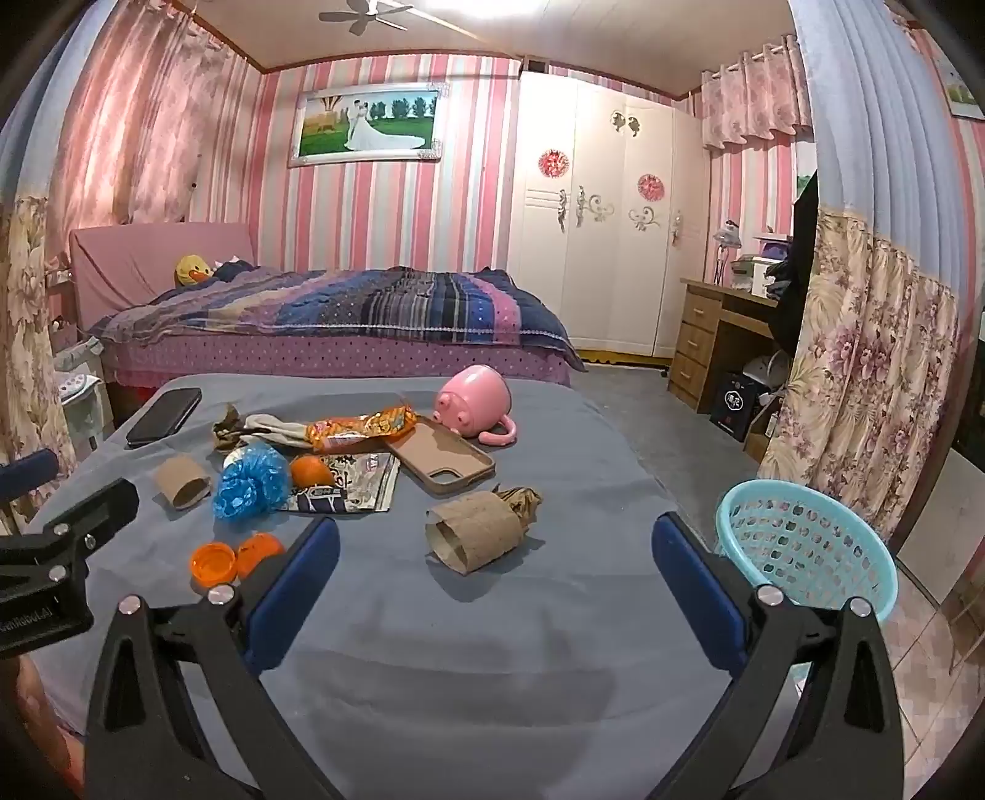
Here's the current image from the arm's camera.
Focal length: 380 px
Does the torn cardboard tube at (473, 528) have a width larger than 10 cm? no
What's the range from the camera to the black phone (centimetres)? 39.0 cm
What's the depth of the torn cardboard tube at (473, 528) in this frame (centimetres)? 25.6 cm
